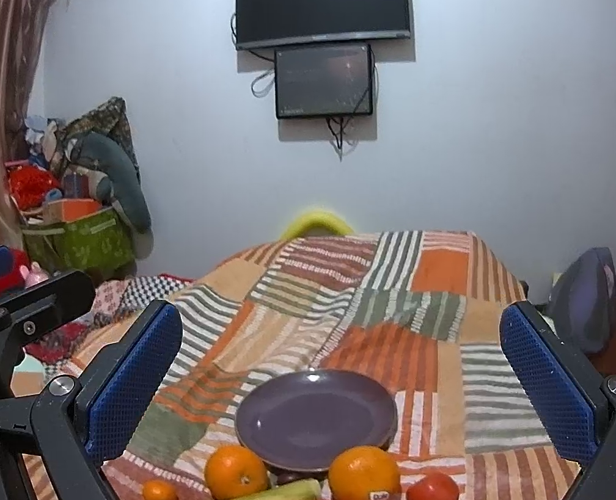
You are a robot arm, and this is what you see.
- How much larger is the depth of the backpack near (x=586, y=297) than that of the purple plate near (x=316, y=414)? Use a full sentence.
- With the purple plate near (x=316, y=414) set to zero depth, the backpack near (x=586, y=297) sits at 76.9 cm.
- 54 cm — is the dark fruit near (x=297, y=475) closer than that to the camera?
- yes
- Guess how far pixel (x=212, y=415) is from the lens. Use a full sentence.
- Along the camera's viewing axis, pixel (x=212, y=415) is 45.3 cm out.
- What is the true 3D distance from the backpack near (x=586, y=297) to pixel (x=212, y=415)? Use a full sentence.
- The Euclidean distance from the backpack near (x=586, y=297) to pixel (x=212, y=415) measures 145.3 cm.
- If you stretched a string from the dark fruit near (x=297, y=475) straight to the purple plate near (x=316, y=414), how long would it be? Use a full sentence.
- The distance separating the dark fruit near (x=297, y=475) and the purple plate near (x=316, y=414) is roughly 11.0 cm.
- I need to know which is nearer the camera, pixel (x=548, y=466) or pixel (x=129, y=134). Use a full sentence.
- In the comparison between pixel (x=548, y=466) and pixel (x=129, y=134), the closer to the camera is pixel (x=548, y=466).
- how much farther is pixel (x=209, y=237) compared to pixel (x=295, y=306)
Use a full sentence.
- Taking pixel (x=295, y=306) as the reference, pixel (x=209, y=237) is farther away by 104.3 cm.
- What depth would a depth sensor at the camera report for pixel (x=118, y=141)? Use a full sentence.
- Measured from the camera, pixel (x=118, y=141) is 164.4 cm away.
